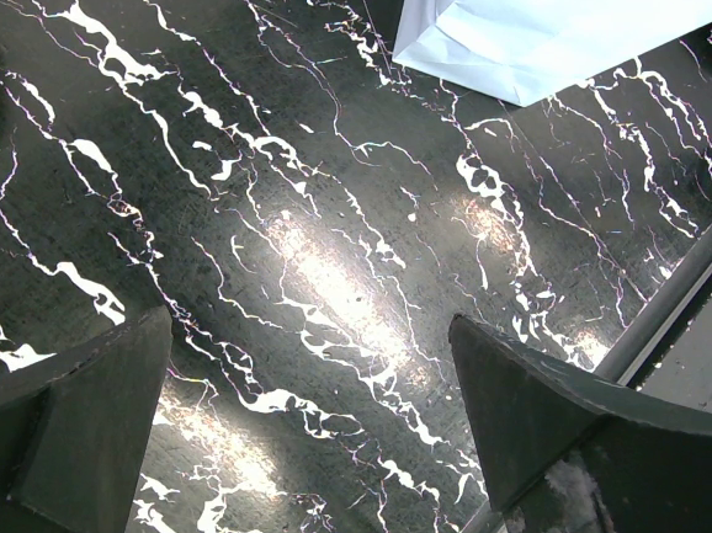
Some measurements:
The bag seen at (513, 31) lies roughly two hundred twenty-one millimetres from the fingertips.
